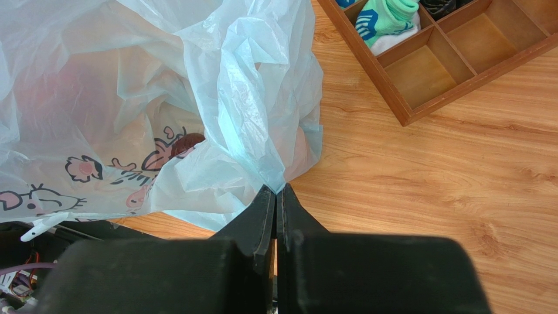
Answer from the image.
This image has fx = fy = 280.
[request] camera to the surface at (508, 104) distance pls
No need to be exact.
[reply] 0.36m
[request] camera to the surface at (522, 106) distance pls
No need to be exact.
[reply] 0.35m
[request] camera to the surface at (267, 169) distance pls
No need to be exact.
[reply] 0.12m
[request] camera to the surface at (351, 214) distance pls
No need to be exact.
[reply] 0.38m
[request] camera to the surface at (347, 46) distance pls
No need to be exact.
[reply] 0.42m
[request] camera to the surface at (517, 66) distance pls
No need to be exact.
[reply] 0.35m
